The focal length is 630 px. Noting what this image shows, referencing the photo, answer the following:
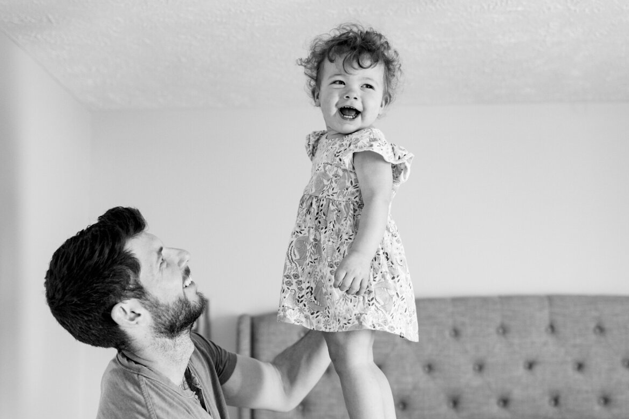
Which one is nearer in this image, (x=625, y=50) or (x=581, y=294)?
(x=625, y=50)

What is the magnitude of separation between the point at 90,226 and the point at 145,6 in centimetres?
59

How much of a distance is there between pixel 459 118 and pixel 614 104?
0.65m

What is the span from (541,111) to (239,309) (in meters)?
1.47

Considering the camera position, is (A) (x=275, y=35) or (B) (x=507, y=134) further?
(B) (x=507, y=134)

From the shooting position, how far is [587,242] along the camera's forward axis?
2563mm

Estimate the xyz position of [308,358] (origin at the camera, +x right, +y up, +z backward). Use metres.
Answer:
(-0.01, -0.38, -1.60)

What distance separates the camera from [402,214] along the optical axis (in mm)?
2545

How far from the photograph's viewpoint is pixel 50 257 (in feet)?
6.48

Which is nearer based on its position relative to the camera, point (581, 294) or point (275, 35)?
point (275, 35)

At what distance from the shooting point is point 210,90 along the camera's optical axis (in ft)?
7.51

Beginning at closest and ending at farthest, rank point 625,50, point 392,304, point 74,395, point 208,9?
point 392,304
point 208,9
point 625,50
point 74,395

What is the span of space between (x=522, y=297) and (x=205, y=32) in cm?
158

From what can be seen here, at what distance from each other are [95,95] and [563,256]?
192cm

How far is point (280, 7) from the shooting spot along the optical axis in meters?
1.57

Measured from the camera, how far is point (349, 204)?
4.31ft

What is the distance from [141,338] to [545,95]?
6.08 feet

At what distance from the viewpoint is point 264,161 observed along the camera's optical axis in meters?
2.55

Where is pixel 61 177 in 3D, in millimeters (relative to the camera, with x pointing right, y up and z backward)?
(-866, 109, -2162)

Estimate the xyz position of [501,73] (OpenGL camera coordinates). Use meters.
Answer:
(0.64, 0.46, -2.15)

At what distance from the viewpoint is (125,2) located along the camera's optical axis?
1514 mm

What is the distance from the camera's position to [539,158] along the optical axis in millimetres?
2579

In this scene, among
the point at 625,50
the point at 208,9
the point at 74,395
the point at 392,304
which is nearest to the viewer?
the point at 392,304
